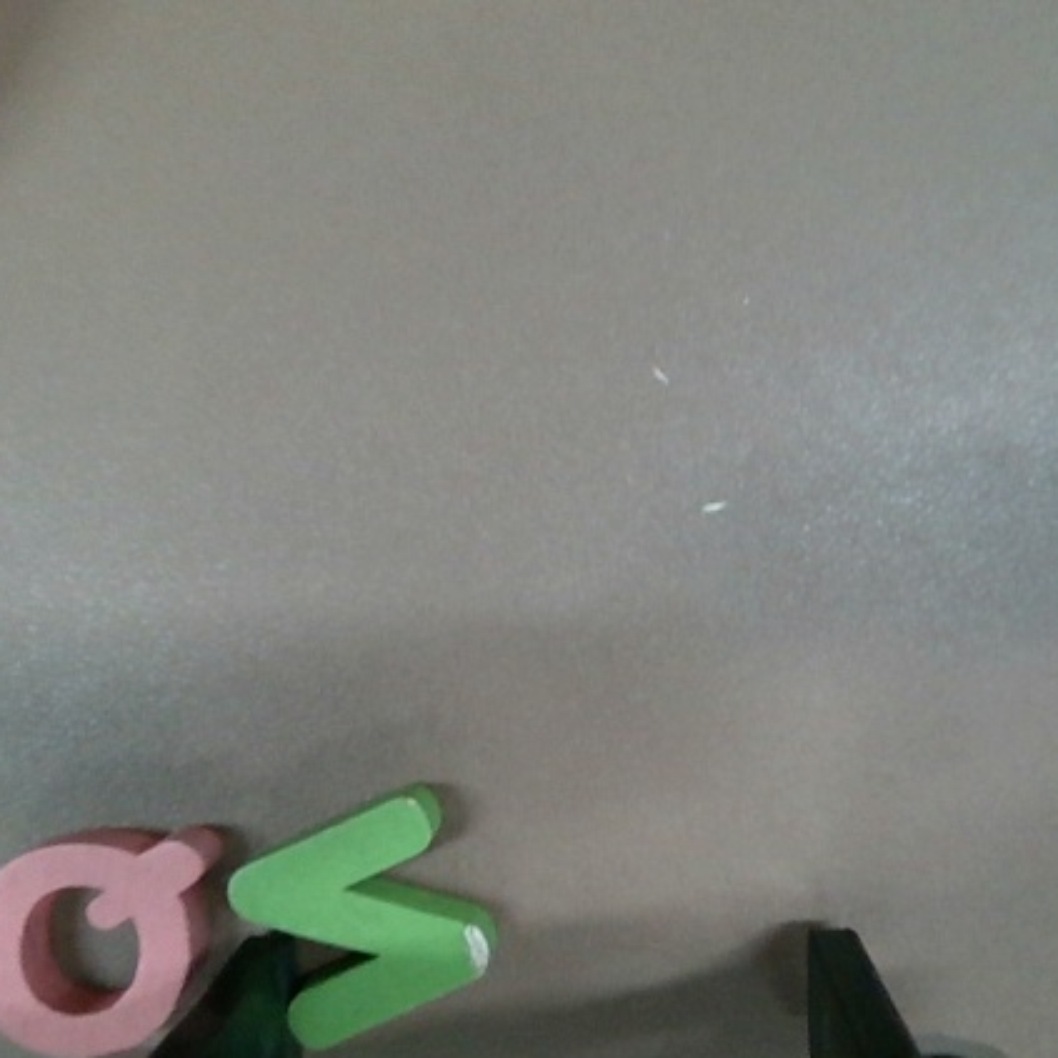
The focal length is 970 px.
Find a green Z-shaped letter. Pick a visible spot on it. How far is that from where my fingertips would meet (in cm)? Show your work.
Where the fingertips would meet: pixel (552, 956), depth ≈ 16.4 cm
Green Z-shaped letter: pixel (313, 889), depth ≈ 14.1 cm
Ahead = object depth − fingertip depth = 14.1 − 16.4 = -2.3 cm
Right of the fingertips ≈ -3.3 cm
Down from the fingertips ≈ -1.8 cm
Straight-line distance = √(ahead² + right² + down²) = √((-2.3)² + (-3.3)² + (-1.8)²) = 4.4 cm
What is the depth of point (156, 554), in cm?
14.8
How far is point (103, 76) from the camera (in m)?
0.148
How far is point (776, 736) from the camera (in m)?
0.151
